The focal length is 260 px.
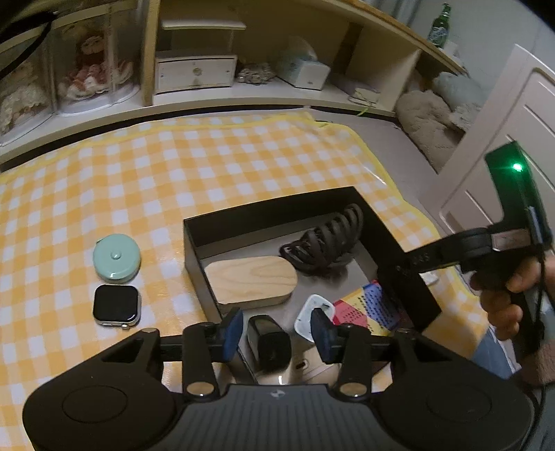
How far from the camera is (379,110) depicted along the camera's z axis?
2.157 ft

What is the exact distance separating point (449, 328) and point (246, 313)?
0.844ft

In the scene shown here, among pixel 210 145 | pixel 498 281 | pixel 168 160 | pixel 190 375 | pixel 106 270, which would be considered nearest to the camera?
pixel 190 375

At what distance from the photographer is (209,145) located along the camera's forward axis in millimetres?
344

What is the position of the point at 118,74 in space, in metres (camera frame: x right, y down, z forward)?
(-0.302, -0.343, 0.338)

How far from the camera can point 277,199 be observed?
24.2cm

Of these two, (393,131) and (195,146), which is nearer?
(195,146)

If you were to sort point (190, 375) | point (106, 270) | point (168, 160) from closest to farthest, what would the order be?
point (190, 375)
point (106, 270)
point (168, 160)

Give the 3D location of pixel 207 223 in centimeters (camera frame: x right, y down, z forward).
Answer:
(-6.0, -2.6, 21.9)

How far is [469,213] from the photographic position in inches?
15.78

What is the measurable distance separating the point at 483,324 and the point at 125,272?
0.440m

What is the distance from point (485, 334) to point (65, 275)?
53.8 centimetres

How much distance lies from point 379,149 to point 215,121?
0.382m

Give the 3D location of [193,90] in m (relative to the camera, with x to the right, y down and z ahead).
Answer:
(-0.173, -0.342, 0.445)

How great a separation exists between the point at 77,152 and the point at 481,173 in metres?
0.664

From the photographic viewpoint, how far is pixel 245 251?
274mm

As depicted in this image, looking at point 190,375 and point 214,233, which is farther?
point 214,233

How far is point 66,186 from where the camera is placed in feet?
0.781

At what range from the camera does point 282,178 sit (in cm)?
35.9

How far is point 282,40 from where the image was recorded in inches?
22.41

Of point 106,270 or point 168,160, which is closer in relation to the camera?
point 106,270

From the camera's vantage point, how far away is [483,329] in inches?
10.24

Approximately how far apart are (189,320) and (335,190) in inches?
7.95
